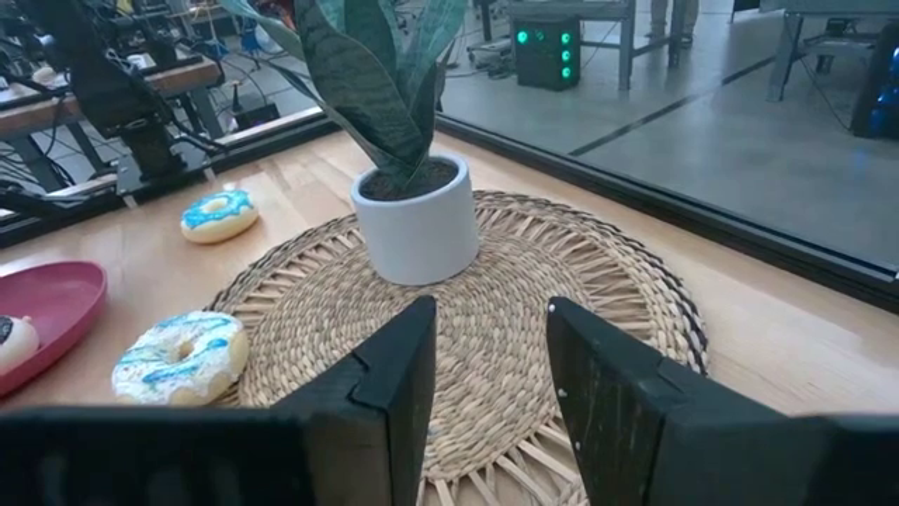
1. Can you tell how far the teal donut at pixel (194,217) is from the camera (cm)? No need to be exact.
49 cm
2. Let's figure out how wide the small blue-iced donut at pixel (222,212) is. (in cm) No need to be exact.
8 cm
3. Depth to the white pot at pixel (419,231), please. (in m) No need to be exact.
0.34 m
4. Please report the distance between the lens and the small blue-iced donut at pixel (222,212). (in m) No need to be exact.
0.50 m
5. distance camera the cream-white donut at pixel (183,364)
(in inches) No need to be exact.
11 in
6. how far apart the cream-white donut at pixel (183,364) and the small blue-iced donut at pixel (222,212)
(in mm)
246 mm
